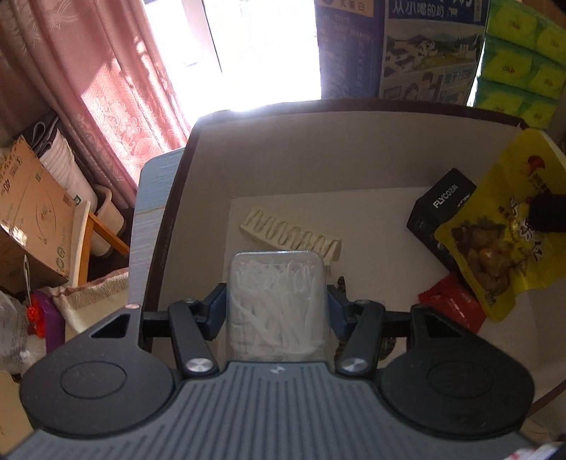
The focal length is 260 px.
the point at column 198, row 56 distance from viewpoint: 104.0 cm
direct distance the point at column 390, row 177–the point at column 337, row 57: 13.9 cm
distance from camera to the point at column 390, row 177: 26.6 cm
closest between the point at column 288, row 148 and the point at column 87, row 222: The point at column 288, row 148
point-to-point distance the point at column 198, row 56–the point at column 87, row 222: 90.3 cm
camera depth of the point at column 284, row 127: 21.8 cm
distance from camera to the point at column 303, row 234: 21.5 cm
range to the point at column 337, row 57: 21.8 cm
